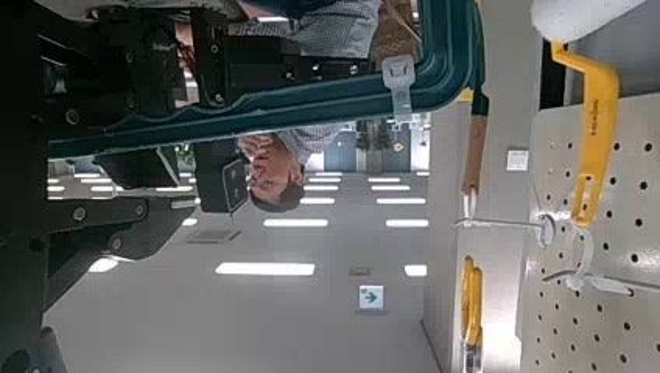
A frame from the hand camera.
Operator: depth from camera for pixel (337, 48)
Robot: Pixel (337, 48) sits about 1124mm away.
Operator: Estimate the distance that separates pixel (254, 229) and pixel (556, 177).
Robot: Somewhere around 4990mm.
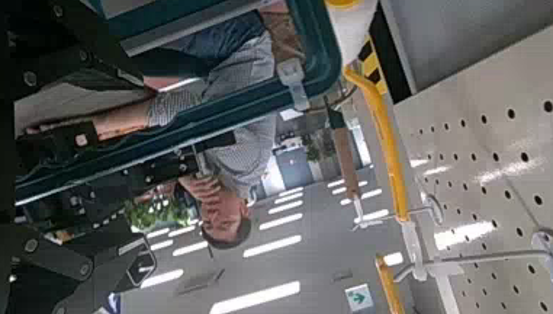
Operator: depth from camera for pixel (383, 306)
Robot: Pixel (383, 306) sits about 2966mm away.
Operator: Estimate the distance that separates pixel (340, 58) and pixel (425, 41).
Robot: Somewhere around 284mm.
